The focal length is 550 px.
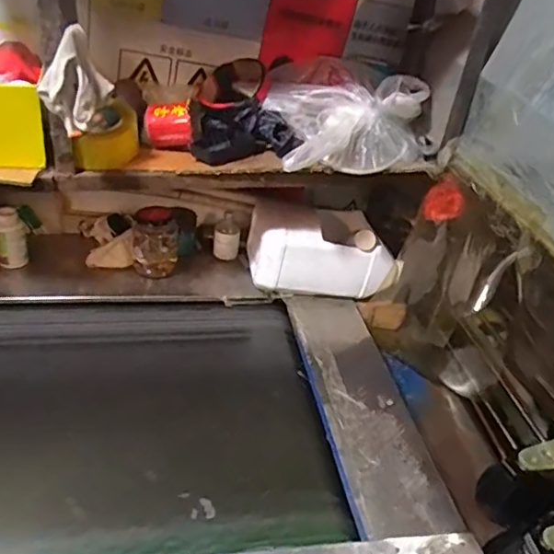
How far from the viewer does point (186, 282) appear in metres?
1.04

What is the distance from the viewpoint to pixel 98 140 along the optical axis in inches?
30.81

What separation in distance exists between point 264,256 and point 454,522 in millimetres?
523

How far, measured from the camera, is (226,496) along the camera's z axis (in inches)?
27.24

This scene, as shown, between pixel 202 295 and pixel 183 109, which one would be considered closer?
pixel 183 109

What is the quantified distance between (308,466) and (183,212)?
55.5 cm

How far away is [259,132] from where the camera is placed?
0.90 m

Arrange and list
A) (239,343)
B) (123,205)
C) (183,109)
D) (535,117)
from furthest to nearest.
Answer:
(123,205), (239,343), (183,109), (535,117)

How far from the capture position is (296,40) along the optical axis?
39.50 inches

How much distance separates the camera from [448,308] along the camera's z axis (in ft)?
2.93

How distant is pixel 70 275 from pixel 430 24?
772 mm

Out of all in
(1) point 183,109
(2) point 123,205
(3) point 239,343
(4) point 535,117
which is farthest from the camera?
(2) point 123,205

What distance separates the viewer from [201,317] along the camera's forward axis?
3.204 feet

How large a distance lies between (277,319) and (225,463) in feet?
1.09

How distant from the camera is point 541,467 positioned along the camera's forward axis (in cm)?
72.2

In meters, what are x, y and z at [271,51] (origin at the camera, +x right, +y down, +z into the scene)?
(-0.011, -0.415, 1.009)

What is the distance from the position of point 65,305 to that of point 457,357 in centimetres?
69.0

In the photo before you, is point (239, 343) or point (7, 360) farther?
point (239, 343)

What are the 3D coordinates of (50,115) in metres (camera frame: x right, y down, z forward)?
(-0.294, -0.209, 0.705)

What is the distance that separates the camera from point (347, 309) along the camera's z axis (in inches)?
41.43

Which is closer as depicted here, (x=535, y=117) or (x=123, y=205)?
(x=535, y=117)

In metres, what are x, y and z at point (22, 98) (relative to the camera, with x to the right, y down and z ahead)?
(-0.346, -0.244, 0.740)

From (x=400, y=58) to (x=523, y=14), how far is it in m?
0.26
